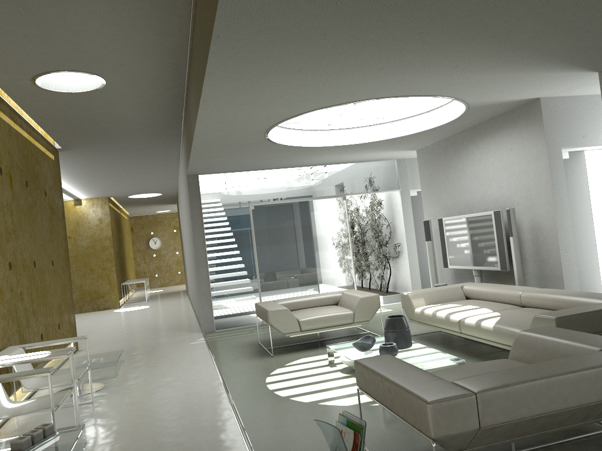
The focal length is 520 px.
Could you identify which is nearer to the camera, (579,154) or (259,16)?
(259,16)

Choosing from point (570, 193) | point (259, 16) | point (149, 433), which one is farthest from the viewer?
point (570, 193)

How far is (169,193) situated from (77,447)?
13.5m

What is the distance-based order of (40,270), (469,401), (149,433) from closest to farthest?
1. (469,401)
2. (149,433)
3. (40,270)

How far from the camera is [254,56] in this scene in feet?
12.1

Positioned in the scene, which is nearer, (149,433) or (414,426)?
(414,426)

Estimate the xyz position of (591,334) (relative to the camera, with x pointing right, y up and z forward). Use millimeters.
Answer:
(1822, -685, 3274)

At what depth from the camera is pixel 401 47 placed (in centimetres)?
384

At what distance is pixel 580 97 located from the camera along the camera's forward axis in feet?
20.2

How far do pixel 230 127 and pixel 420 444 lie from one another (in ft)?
12.5

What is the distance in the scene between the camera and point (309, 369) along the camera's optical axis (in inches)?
217

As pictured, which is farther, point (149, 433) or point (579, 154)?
point (579, 154)

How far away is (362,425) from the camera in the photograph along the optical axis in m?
3.02

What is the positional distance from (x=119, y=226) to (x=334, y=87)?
1469cm

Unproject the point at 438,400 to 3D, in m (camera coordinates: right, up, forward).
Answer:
(0.63, -0.80, 2.39)

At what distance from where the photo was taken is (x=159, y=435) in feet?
13.2

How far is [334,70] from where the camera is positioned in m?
4.19

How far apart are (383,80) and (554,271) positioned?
322 cm

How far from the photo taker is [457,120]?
22.4ft

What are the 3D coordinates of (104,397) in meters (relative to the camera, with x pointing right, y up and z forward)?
(-2.01, -1.76, 5.32)

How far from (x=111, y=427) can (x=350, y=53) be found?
3574 millimetres

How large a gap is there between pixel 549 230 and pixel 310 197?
4.35m

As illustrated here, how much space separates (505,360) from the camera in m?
3.47
